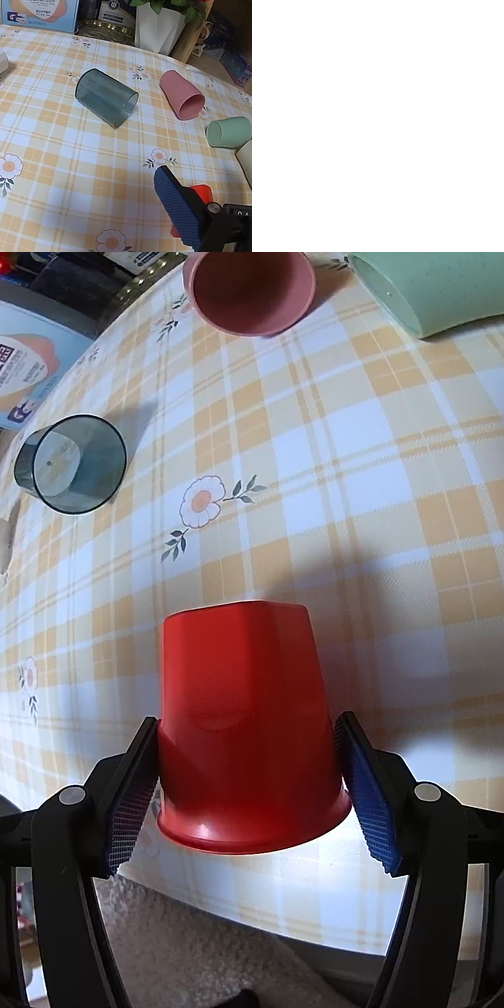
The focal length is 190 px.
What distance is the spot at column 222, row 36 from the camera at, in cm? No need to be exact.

Roughly 77 cm from the viewpoint.

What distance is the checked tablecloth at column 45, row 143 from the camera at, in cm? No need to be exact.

Roughly 27 cm from the viewpoint.

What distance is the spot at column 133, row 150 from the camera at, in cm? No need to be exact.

Roughly 32 cm from the viewpoint.

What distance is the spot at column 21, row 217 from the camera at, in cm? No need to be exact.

Roughly 19 cm from the viewpoint.

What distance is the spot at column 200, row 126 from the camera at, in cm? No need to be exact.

Roughly 43 cm from the viewpoint.

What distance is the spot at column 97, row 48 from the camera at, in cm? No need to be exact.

Roughly 49 cm from the viewpoint.

